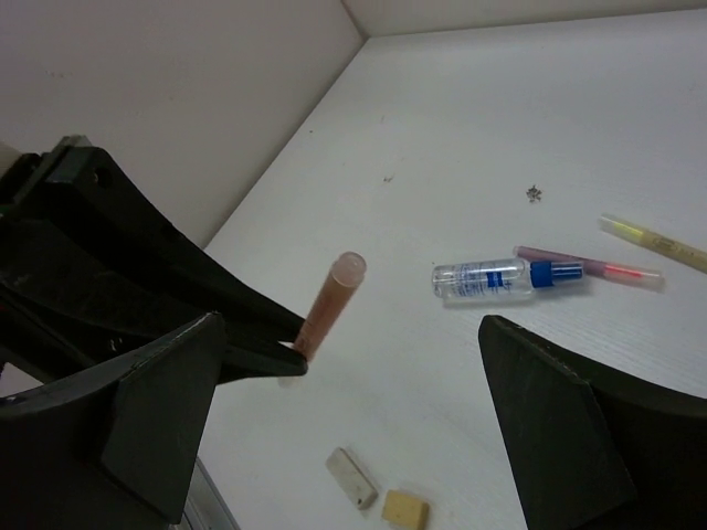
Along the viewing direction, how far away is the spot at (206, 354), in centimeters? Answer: Close to 13.3 centimeters.
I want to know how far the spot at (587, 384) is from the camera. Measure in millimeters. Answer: That's 83 millimeters.
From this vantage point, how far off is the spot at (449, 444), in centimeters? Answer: It's 35.3 centimeters away.
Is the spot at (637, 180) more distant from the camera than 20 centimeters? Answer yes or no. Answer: yes
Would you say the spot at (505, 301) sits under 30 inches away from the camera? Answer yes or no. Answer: yes
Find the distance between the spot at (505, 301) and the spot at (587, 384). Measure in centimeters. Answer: I get 32.4 centimeters.
